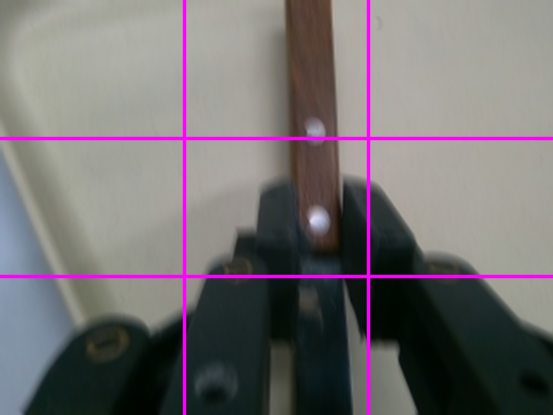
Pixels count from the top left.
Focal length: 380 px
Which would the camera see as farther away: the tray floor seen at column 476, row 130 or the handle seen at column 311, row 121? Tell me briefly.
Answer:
I think the tray floor.
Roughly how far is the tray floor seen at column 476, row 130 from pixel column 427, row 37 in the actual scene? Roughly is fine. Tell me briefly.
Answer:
2 inches
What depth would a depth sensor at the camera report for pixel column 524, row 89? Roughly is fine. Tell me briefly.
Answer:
Its depth is about 7 inches.
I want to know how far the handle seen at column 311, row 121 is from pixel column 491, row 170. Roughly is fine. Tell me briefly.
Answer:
Roughly 3 inches in a straight line.
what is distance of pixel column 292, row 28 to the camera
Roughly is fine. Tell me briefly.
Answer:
Around 4 inches.
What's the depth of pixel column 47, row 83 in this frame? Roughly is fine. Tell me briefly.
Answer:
5 inches or so.
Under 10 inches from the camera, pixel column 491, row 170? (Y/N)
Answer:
Y
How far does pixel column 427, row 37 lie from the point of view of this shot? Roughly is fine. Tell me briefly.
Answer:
Estimated at 6 inches.
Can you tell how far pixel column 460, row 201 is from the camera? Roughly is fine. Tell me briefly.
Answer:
5 inches from the camera.
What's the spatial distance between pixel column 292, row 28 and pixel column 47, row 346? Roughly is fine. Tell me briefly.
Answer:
Estimated: 4 inches.
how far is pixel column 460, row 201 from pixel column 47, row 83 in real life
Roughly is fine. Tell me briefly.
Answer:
It comes to 6 inches.
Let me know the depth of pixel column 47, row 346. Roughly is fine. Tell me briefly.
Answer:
The camera is 4 inches from pixel column 47, row 346.
